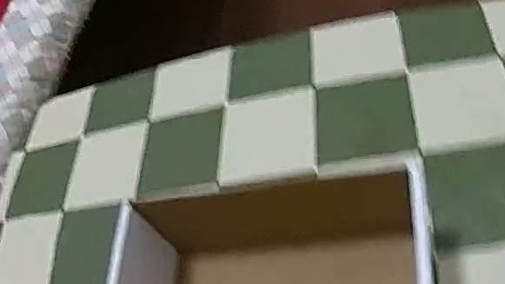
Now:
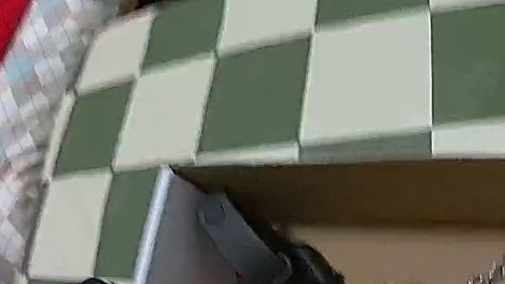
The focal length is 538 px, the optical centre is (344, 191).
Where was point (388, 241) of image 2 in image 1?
[287, 248]
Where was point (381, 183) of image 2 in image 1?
[283, 197]
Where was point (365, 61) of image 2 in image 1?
[265, 125]
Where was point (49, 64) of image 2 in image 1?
out of view
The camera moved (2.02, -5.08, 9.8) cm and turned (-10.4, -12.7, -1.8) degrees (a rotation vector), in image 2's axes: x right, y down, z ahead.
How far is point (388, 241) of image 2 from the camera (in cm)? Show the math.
Match in image 1: (287, 248)
Lens distortion: small
Corrected for the turn = (287, 248) rotated by (10.4, 12.7, 1.8) degrees = (407, 150)
Parallax in y = 150 - 241 = -91 px
Pixels from centre = 150 - 191 = -41 px
Depth = (focal length * move down - pixels from centre * move ahead) / parallax = (538 * (-5.08) - (-41) * 9.8) / (-91) = (-2733.04 - (-401.8)) / (-91) = -2331.24 / (-91) = 25.6 cm
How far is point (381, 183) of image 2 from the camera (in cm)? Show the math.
Match in image 1: (283, 197)
Lens distortion: small
Corrected for the turn = (283, 197) rotated by (10.4, 12.7, 1.8) degrees = (404, 98)
Parallax in y = 98 - 183 = -85 px
Pixels from centre = 98 - 191 = -93 px
Depth = (focal length * move down - pixels from centre * move ahead) / parallax = (538 * (-5.08) - (-93) * 9.8) / (-85) = (-2733.04 - (-911.4)) / (-85) = -1821.64 / (-85) = 21.4 cm
